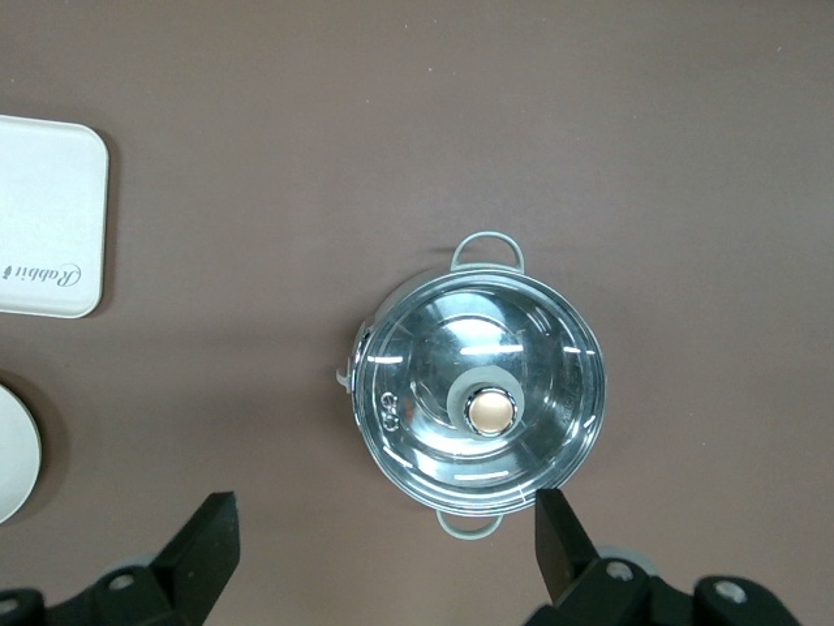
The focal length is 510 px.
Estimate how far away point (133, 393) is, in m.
0.60
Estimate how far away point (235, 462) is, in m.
0.61
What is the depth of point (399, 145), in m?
0.58
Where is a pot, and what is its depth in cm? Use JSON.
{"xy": [473, 378], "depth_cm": 44.7}
